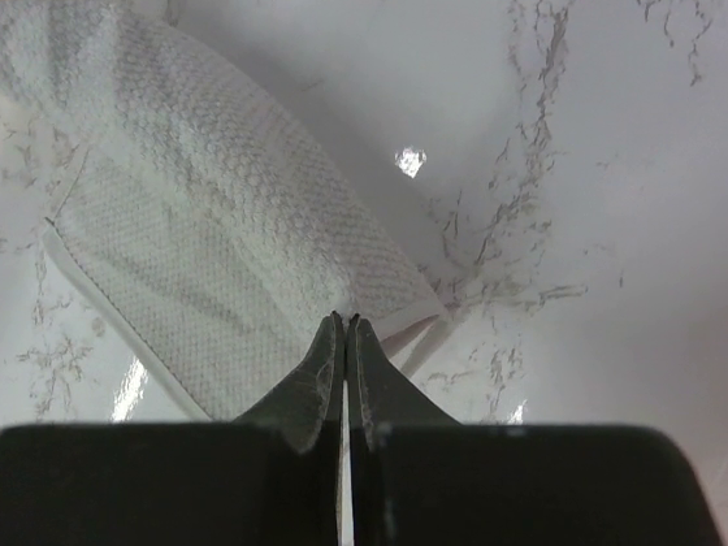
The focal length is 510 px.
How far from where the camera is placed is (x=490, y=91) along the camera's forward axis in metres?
0.212

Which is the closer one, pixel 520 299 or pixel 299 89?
pixel 520 299

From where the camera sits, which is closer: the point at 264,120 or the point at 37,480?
the point at 37,480

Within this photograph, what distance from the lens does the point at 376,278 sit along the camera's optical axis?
6.77 inches

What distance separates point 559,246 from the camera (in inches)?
8.21

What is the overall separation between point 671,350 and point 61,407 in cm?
37.1

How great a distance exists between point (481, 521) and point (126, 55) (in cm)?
21.2

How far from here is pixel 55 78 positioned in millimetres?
201

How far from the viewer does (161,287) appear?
297 mm

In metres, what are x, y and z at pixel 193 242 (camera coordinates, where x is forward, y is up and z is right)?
(0.283, 0.017, -0.096)

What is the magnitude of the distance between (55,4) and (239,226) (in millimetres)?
128

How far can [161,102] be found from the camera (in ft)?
0.603

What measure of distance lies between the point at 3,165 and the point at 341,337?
345mm

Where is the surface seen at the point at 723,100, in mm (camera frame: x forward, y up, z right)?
(181, 62, 128)

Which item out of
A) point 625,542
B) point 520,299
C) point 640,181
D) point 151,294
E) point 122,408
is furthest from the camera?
point 122,408

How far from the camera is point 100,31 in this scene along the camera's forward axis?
0.638 ft

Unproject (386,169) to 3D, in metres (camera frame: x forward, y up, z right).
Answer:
(0.235, 0.048, 0.010)

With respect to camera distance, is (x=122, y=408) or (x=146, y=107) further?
(x=122, y=408)

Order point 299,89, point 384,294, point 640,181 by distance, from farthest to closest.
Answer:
point 299,89
point 640,181
point 384,294

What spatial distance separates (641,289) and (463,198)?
0.259 feet

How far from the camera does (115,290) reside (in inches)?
12.41

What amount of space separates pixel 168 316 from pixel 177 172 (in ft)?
0.457

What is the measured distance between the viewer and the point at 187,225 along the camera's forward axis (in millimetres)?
283
